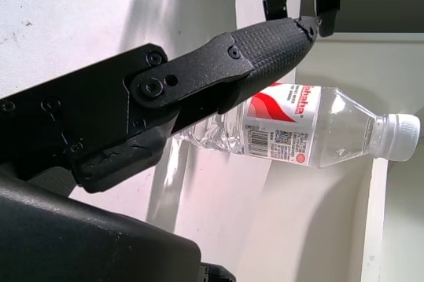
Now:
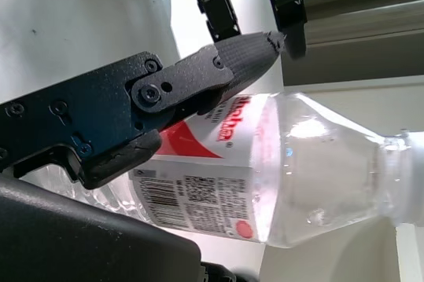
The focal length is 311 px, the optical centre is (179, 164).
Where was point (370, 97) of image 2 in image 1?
[374, 49]
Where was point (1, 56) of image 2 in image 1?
[169, 47]
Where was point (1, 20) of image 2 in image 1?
[170, 25]
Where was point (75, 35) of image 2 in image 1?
[194, 26]
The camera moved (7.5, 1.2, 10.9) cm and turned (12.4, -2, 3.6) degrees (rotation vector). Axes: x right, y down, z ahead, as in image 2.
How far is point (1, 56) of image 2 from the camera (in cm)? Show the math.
Same point in image 1: (169, 47)
Lens distortion: small
Without the rotation = (169, 47) rotated by (-12.4, 2, -3.6) degrees = (175, 120)
Disparity in x = 175 − 1 = 174 px
Pixels from centre = 175 − 179 = -4 px
Depth = (focal length × move right − pixels from centre × move ahead) ÷ disparity = (311 × 7.5 − (-4) × 10.9) ÷ 174 = (2332.5 − (-43.6)) ÷ 174 = 2376.1 ÷ 174 = 13.7 cm
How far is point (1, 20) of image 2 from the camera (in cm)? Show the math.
Same point in image 1: (170, 25)
Lens distortion: small
Without the rotation = (170, 25) rotated by (-12.4, 2, -3.6) degrees = (175, 100)
Disparity in x = 175 − 1 = 174 px
Pixels from centre = 175 − 179 = -4 px
Depth = (focal length × move right − pixels from centre × move ahead) ÷ disparity = (311 × 7.5 − (-4) × 10.9) ÷ 174 = (2332.5 − (-43.6)) ÷ 174 = 2376.1 ÷ 174 = 13.7 cm
